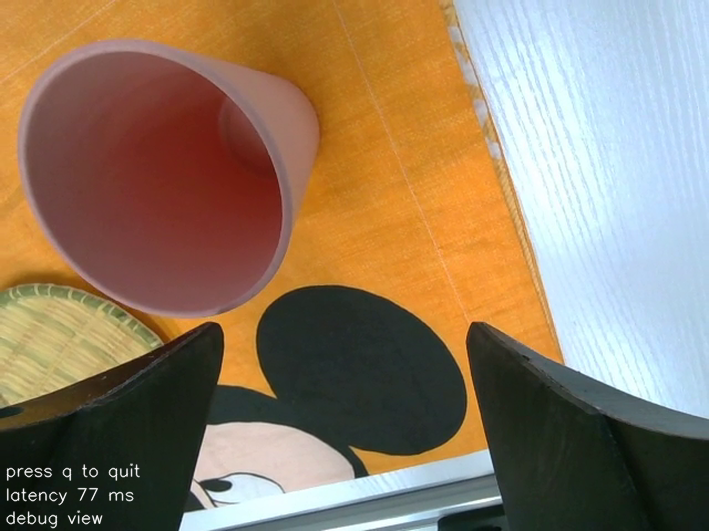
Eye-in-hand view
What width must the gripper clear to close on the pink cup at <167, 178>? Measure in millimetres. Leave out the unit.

87

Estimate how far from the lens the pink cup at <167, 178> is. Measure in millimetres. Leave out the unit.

192

